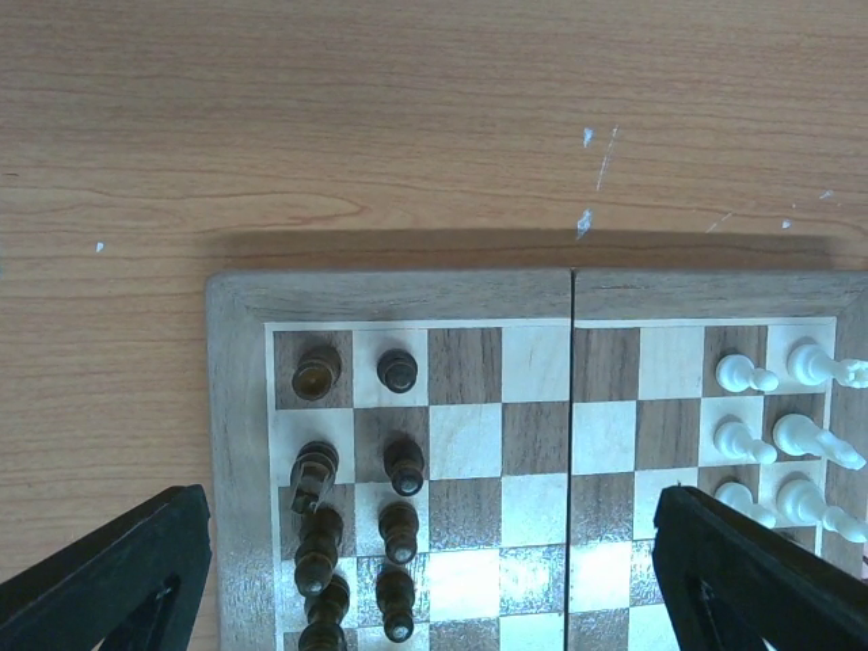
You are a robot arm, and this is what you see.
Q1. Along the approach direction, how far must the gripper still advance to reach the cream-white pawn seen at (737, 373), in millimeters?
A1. ~120mm

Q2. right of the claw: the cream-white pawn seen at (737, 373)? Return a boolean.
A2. True

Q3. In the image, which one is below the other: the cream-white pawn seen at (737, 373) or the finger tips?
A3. The finger tips

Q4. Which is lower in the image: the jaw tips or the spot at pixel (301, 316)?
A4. The jaw tips

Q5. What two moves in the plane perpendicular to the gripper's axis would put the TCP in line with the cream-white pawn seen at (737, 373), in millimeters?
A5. 127mm right; 38mm down

